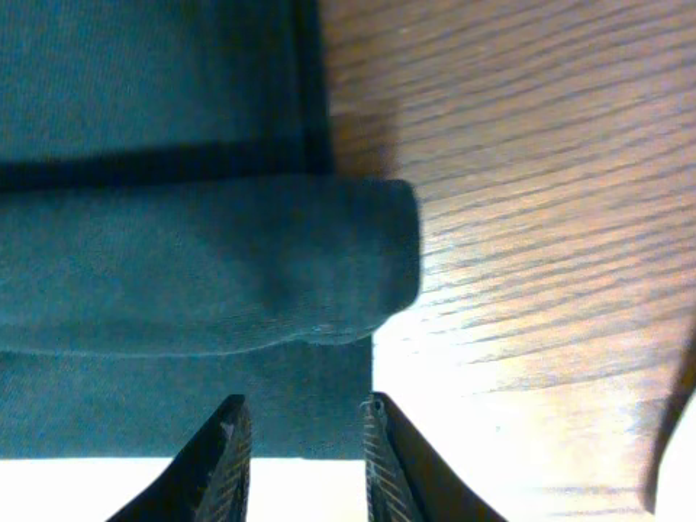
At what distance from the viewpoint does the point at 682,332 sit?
152 mm

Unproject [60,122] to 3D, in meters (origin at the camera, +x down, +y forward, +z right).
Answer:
(-0.033, 0.104, -0.068)

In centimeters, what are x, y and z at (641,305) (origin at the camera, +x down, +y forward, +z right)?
(1.3, 14.6, 8.6)

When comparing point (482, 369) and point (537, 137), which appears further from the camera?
point (482, 369)

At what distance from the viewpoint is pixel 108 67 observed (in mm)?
99

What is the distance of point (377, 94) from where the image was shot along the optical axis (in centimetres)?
10.9

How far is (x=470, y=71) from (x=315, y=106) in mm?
36

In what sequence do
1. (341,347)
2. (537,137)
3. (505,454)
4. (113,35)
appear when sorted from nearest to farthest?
(113,35), (537,137), (341,347), (505,454)

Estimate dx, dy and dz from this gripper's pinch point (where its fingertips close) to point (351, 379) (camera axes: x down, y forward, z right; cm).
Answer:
(0.2, 5.0, 1.0)

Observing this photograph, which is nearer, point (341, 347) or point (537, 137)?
point (537, 137)

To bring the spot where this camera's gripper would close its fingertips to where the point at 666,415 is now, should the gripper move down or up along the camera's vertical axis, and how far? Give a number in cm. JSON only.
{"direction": "down", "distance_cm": 1.9}

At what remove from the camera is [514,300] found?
0.14 metres

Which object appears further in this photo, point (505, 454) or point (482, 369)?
point (505, 454)

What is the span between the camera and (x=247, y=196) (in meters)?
0.11

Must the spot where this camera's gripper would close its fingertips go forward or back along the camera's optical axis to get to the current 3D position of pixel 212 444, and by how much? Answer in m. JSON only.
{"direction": "back", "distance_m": 0.025}

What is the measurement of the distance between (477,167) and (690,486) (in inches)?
5.39

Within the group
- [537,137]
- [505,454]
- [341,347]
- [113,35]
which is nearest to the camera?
[113,35]

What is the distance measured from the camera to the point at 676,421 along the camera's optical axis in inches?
6.79

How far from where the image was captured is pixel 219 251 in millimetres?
106

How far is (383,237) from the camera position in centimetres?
10.6

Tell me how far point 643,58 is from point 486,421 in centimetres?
11.6

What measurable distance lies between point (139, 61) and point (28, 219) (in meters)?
0.04

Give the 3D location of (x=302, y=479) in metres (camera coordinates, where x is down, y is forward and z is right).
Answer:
(0.081, 0.173, -0.017)

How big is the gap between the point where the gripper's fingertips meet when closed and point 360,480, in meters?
0.10

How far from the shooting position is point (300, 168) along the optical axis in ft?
0.37

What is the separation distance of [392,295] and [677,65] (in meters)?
0.08
